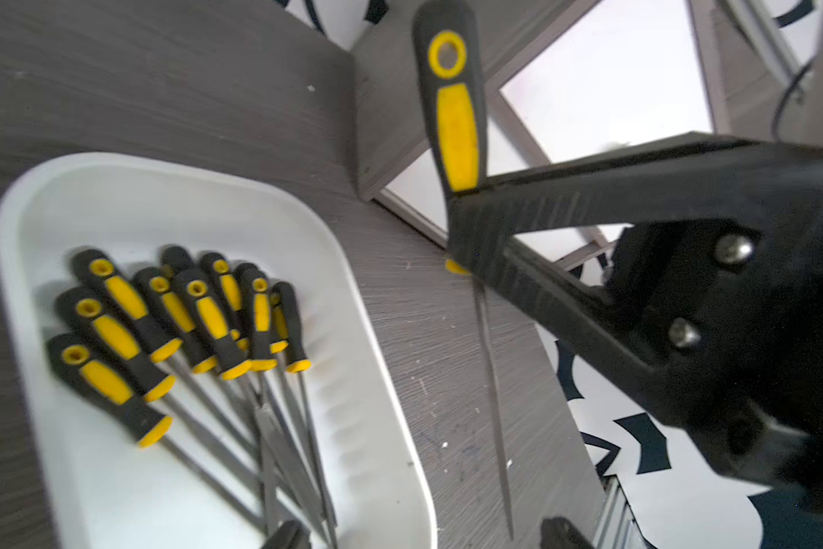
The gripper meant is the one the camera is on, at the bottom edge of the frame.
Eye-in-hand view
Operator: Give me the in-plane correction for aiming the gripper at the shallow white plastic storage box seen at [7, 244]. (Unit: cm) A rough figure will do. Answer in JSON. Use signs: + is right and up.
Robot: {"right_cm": -14, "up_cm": 5}
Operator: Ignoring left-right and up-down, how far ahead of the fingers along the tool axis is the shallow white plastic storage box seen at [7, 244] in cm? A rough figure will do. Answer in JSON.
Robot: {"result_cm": 7}
